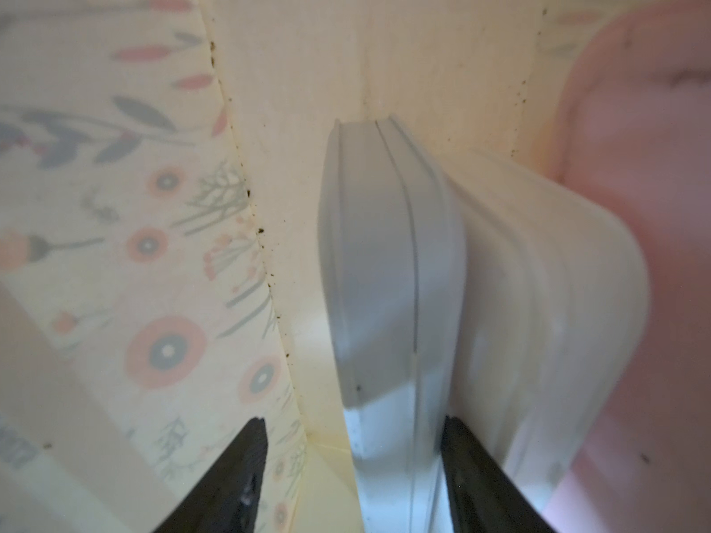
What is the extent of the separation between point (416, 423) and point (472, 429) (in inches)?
0.68

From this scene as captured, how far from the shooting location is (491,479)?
0.227 ft

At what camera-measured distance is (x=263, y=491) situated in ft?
1.004

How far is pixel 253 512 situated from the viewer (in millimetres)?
85

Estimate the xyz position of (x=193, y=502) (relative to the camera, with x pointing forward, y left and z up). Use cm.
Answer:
(6.3, 3.4, -4.6)

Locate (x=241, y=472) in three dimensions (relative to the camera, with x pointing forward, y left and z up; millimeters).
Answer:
(75, 29, -48)

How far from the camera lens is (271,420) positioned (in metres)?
0.326

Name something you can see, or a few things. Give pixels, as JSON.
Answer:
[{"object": "pink case", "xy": [692, 230]}, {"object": "white case", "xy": [552, 300]}, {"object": "grey pencil case", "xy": [388, 277]}]

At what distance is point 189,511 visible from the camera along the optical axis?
6.1 centimetres

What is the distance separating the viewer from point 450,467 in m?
0.089

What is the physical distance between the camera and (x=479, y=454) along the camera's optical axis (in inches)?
3.03

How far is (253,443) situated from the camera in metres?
0.084
